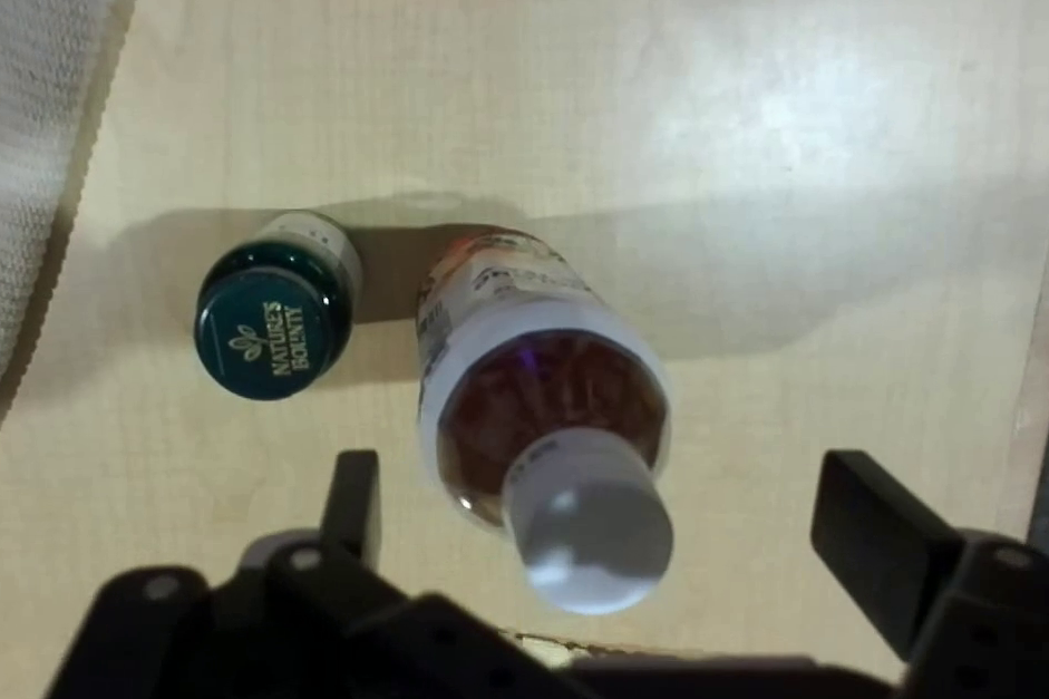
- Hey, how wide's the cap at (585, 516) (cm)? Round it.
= 3
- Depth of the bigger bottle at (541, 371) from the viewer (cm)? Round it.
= 19
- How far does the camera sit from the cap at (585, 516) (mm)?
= 156
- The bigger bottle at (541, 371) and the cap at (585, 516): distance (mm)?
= 46
